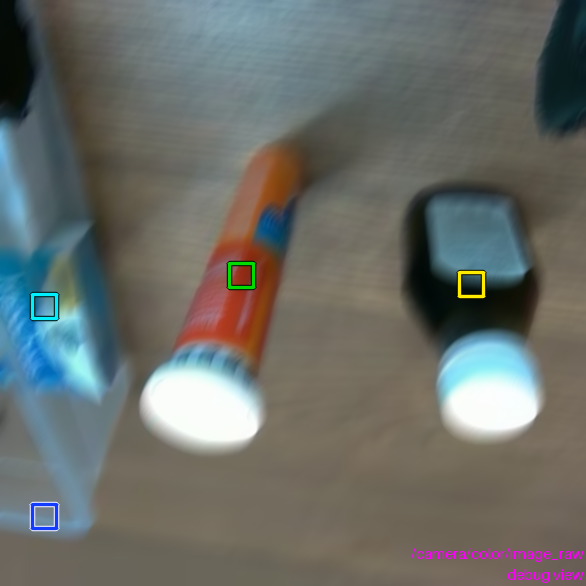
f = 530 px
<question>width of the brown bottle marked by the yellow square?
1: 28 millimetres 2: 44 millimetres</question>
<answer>2: 44 millimetres</answer>
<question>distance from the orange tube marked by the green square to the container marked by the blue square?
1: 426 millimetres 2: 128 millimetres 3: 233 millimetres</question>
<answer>3: 233 millimetres</answer>
